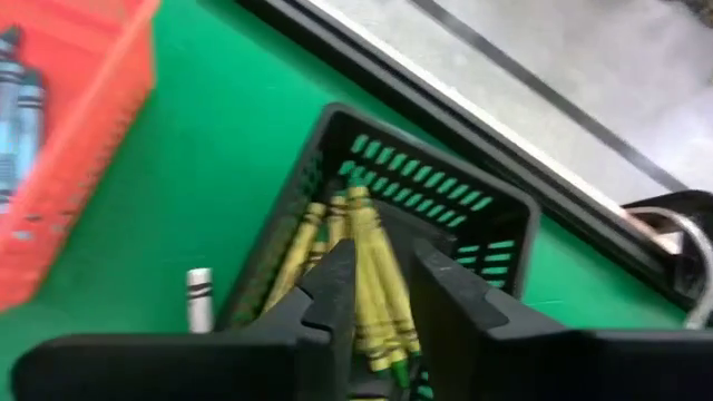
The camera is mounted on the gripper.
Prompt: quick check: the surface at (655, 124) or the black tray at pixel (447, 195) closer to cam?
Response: black tray at pixel (447, 195)

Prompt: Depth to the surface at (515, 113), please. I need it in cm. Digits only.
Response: 137.1

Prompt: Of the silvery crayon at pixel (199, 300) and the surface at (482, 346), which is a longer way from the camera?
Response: silvery crayon at pixel (199, 300)

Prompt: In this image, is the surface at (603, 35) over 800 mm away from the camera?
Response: yes

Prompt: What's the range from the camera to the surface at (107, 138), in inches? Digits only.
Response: 6.6

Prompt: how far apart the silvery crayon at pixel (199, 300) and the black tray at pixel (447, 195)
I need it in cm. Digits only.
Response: 13.2

